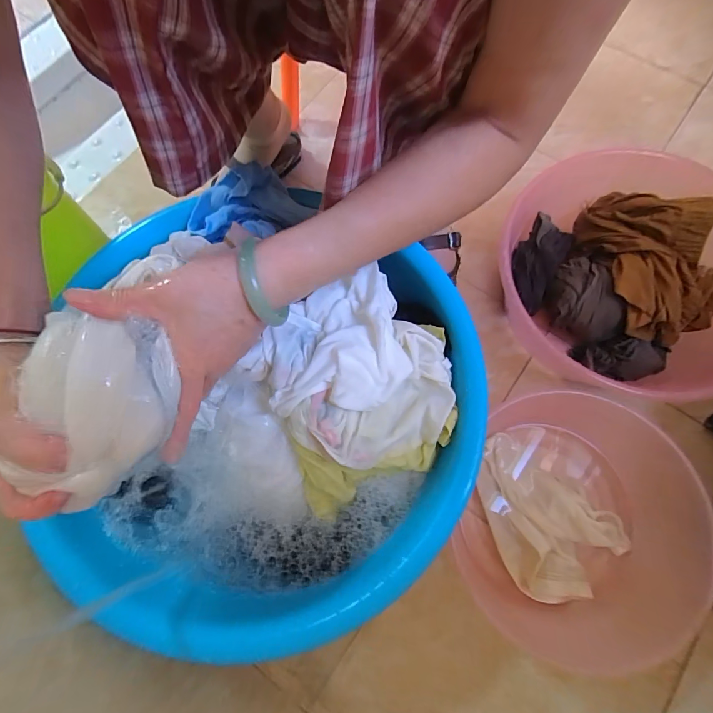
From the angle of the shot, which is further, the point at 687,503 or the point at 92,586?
the point at 687,503

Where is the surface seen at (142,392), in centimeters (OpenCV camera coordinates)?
(-14.5, 2.5, 24.6)

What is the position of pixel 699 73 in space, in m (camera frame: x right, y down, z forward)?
(0.640, -0.527, 0.701)

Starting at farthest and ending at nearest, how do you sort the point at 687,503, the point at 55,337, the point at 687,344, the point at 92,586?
1. the point at 687,344
2. the point at 687,503
3. the point at 92,586
4. the point at 55,337

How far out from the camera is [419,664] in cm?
45.2

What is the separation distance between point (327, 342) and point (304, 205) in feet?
0.64

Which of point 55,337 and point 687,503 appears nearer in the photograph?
point 55,337

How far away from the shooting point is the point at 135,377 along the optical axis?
0.808ft

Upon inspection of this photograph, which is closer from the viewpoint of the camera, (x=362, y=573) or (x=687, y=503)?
(x=362, y=573)

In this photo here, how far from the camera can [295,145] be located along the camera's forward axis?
2.138 ft

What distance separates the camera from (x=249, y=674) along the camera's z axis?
0.44m

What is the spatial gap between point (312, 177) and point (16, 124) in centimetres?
46.8

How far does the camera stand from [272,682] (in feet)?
1.46

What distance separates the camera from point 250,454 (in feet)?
1.33

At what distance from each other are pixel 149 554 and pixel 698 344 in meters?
0.74

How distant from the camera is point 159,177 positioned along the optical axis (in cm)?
34.8

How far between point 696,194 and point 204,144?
0.61m

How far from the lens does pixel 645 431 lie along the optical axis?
0.47 meters

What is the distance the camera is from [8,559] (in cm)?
36.0

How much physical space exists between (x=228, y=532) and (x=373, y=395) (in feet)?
0.75

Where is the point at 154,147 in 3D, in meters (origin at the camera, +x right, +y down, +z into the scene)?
(-0.171, -0.177, 0.315)

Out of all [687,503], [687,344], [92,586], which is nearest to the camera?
[92,586]

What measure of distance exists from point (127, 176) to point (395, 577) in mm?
799
